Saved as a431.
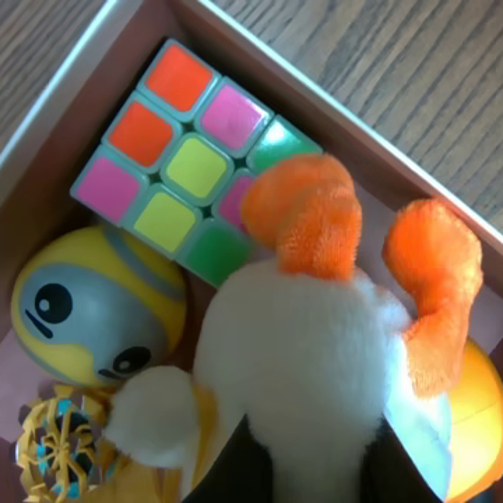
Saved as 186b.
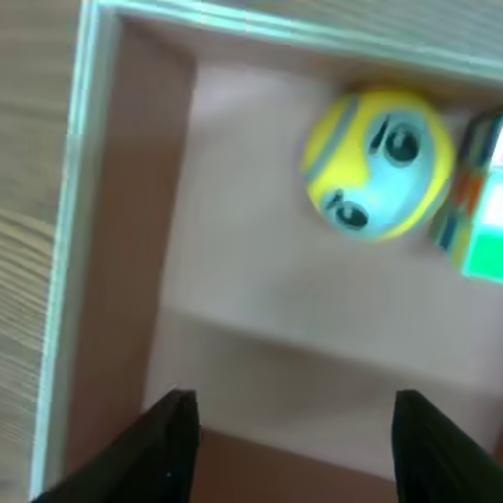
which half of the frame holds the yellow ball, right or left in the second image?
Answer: Right
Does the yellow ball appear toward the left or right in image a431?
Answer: Left
